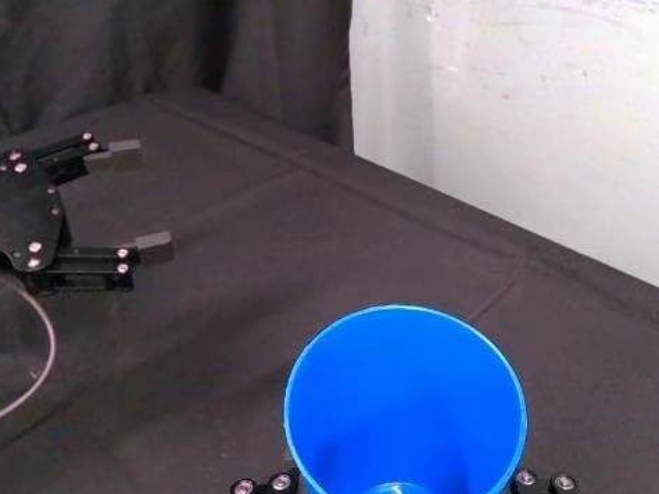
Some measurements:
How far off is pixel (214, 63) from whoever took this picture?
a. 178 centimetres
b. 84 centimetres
b. 84 centimetres
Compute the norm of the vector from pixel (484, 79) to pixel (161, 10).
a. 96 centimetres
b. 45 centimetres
b. 45 centimetres
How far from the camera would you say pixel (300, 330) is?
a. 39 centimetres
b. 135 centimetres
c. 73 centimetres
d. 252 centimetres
a. 39 centimetres
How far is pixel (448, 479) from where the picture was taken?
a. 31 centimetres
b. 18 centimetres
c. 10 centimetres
b. 18 centimetres
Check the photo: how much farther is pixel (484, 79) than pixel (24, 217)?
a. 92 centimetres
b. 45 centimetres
b. 45 centimetres
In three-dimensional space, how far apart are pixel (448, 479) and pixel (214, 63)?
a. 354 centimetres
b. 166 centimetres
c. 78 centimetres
c. 78 centimetres
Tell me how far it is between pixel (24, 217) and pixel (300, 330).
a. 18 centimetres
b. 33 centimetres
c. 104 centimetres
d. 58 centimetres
a. 18 centimetres
